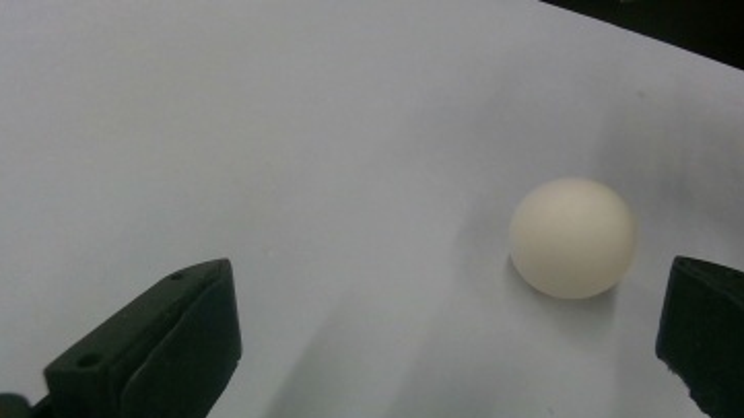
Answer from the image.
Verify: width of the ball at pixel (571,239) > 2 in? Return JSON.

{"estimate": false}

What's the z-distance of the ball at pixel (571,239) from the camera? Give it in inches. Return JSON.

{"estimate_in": 5.3}

